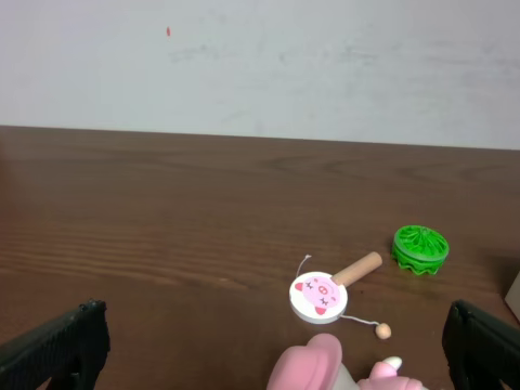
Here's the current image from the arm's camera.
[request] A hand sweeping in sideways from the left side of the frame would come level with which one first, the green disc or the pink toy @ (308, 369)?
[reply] the pink toy
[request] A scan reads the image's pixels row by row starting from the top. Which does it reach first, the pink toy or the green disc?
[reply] the green disc
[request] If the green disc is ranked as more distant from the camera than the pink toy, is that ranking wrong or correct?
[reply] correct
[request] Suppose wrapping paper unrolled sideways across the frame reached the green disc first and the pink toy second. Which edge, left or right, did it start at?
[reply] right
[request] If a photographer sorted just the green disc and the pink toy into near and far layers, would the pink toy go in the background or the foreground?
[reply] the foreground
